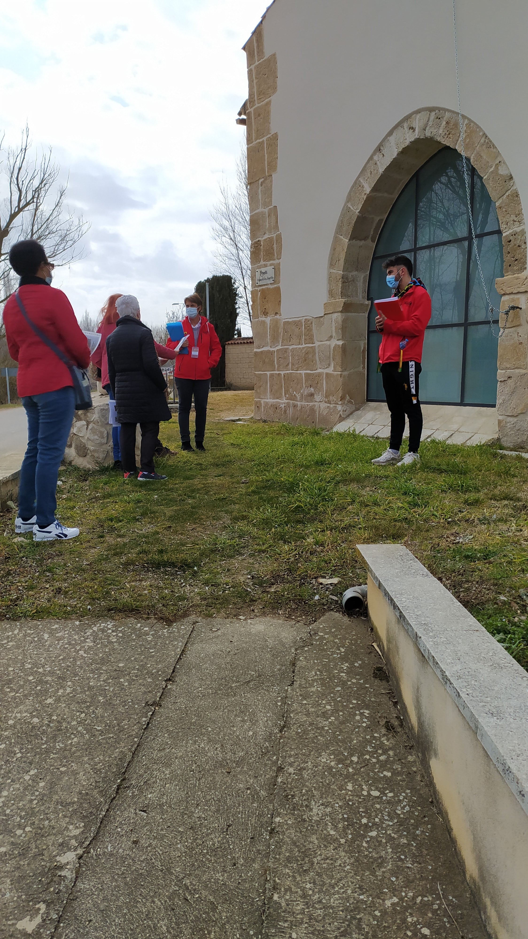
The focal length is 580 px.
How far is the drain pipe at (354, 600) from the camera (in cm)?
251.2
